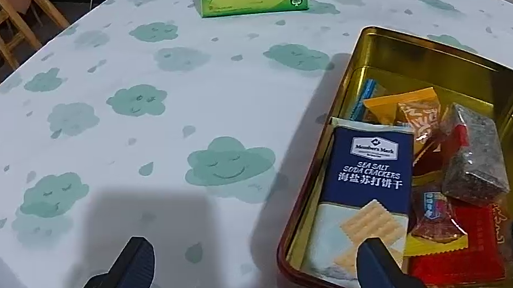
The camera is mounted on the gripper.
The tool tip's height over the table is 78 mm.
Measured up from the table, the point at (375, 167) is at 40 mm.
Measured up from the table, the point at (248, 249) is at 0 mm.
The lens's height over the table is 201 mm.
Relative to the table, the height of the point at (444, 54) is 42 mm.
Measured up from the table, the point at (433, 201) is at 39 mm.
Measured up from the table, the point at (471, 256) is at 30 mm.
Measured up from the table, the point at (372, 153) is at 40 mm.
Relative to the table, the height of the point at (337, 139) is 37 mm.
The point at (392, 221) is 39 mm above the table.
